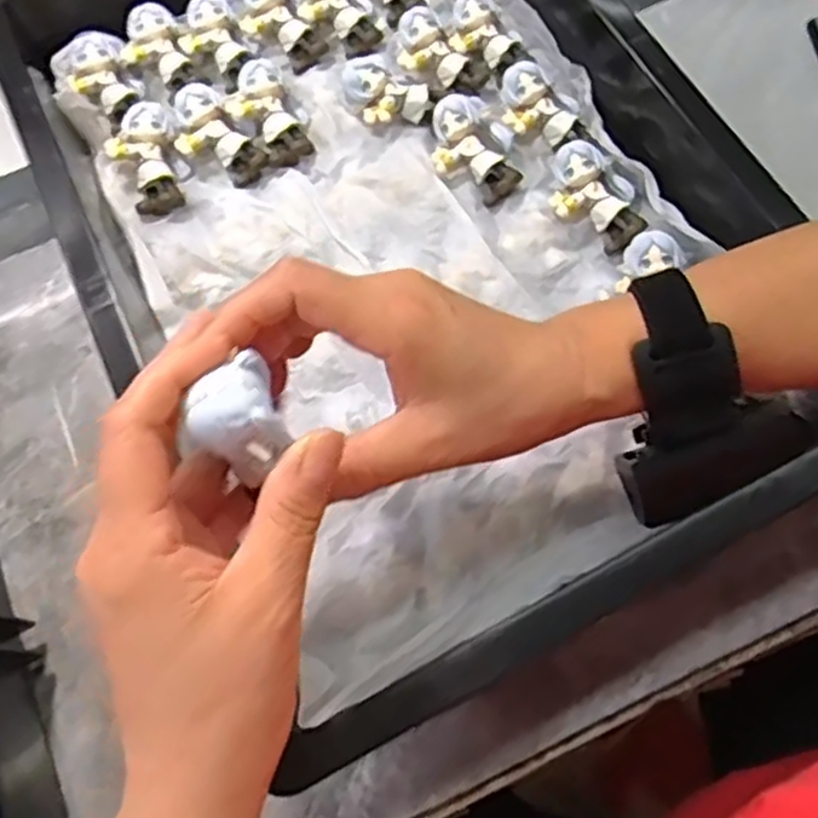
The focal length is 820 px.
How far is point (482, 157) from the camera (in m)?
0.421
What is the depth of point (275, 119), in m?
0.441
